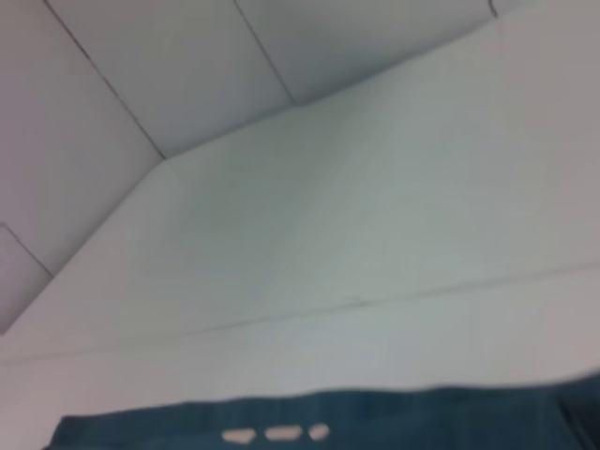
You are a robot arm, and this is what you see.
[request] Is pixel (562,391) located more distant from the camera compared to pixel (224,367)? Answer yes or no.
[reply] no
[request] camera-to-pixel (281,105) minus camera-to-pixel (573,199) (centimeters)?
[reply] 64.8 centimetres
[request] Is pixel (497,37) less than 50 centimetres from the camera? Answer yes or no.
[reply] no
